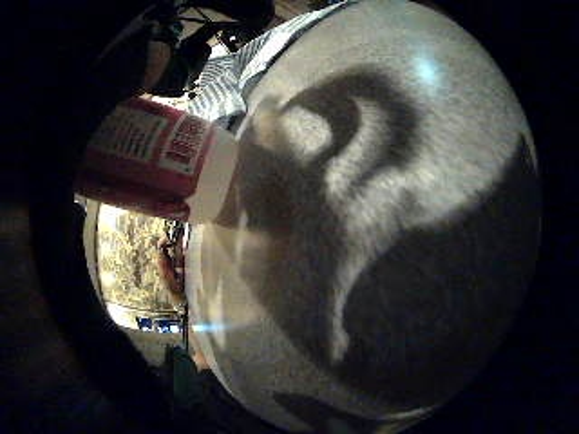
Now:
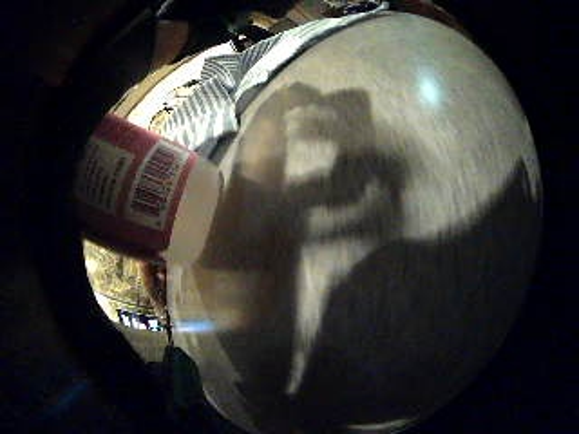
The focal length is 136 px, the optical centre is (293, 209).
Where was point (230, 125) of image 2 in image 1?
[239, 106]
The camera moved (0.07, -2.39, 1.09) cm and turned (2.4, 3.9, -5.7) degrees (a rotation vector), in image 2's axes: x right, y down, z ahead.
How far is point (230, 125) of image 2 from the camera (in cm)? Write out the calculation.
In image 1: (239, 106)
Lens distortion: too large to triangulate
Depth ≈ 6.7 cm
